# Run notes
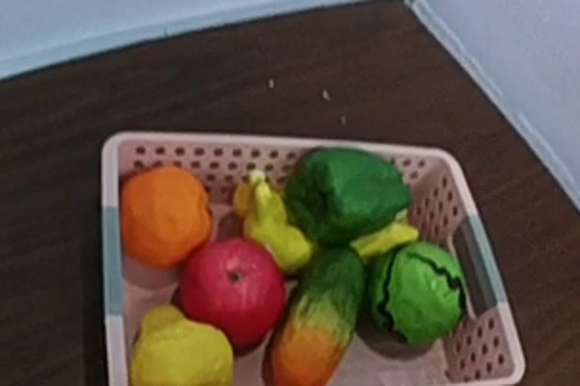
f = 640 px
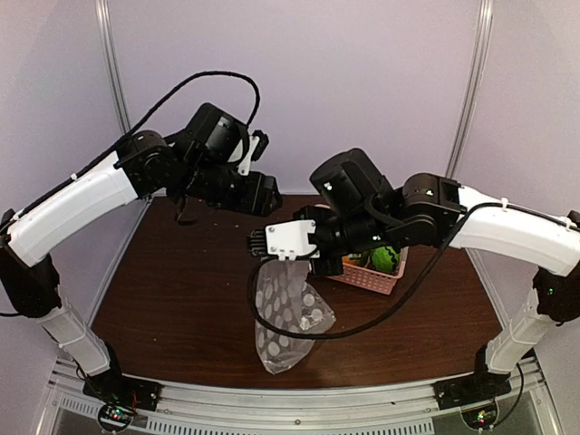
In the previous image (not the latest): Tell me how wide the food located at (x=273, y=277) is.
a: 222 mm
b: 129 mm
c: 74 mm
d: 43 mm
c

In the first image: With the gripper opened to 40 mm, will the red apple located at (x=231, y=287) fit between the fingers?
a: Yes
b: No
b

